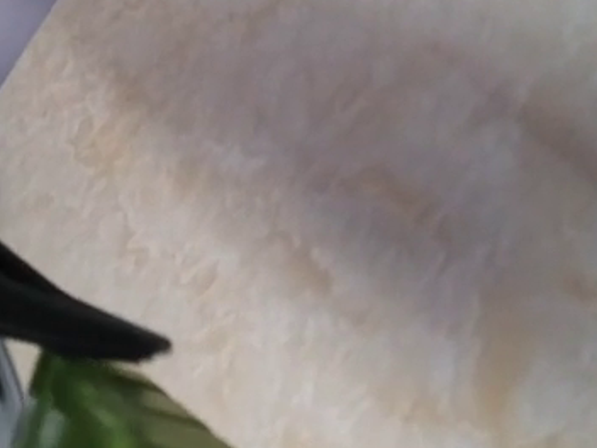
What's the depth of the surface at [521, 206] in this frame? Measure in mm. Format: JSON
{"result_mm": 320}
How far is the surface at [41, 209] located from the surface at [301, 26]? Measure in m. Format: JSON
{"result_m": 0.234}
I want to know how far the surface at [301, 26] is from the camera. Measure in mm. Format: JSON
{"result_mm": 457}
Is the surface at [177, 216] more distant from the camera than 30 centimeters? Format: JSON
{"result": true}
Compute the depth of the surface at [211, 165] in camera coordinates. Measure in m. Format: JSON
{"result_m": 0.461}
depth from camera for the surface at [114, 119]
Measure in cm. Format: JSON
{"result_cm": 55.5}
